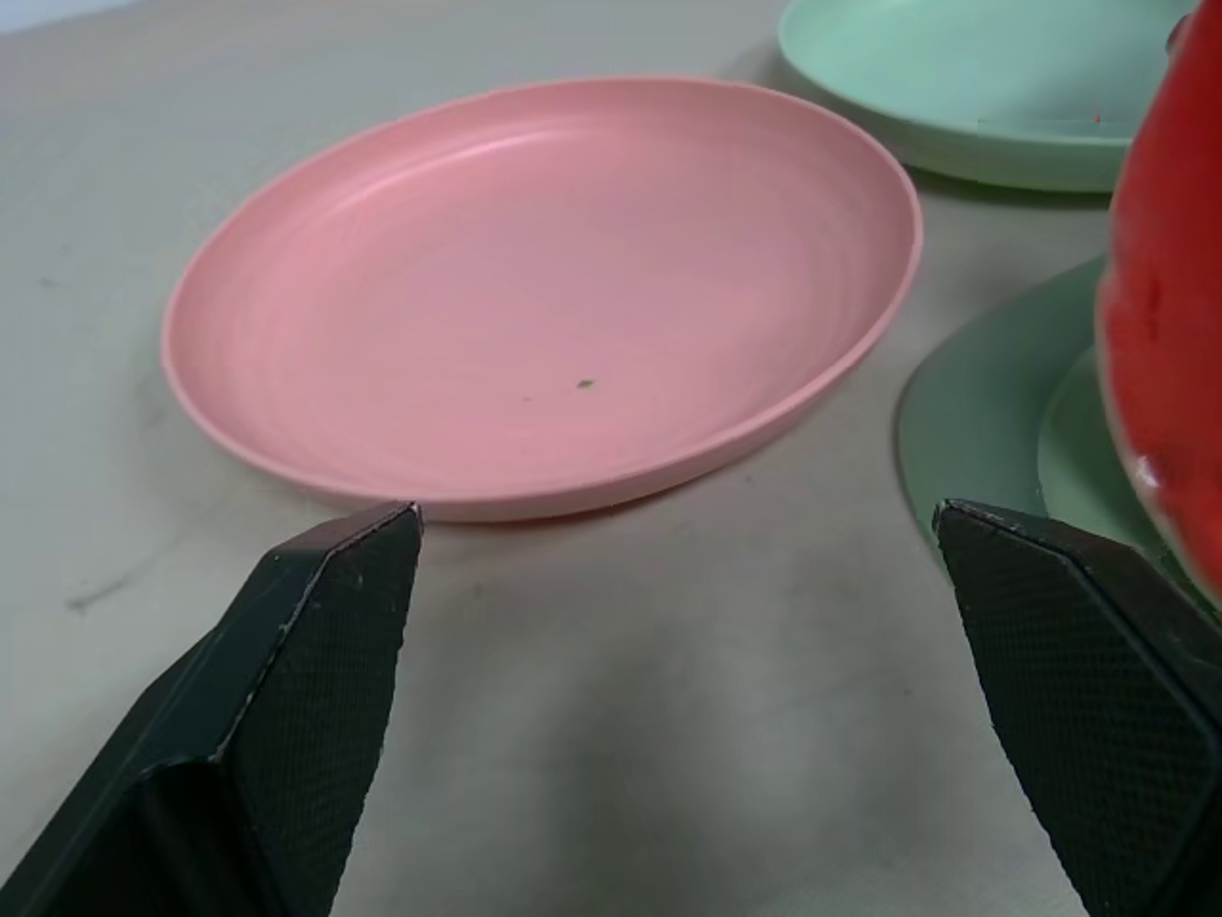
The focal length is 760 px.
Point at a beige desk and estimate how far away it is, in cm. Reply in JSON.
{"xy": [632, 707], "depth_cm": 13.4}
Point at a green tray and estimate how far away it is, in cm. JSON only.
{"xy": [972, 413], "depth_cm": 16.2}
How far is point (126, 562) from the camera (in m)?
0.171
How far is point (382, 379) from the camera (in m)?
0.200
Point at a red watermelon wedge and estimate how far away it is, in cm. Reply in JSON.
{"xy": [1169, 327], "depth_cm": 12.1}
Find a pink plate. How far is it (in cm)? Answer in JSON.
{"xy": [547, 287], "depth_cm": 22.0}
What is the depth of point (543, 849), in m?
0.119
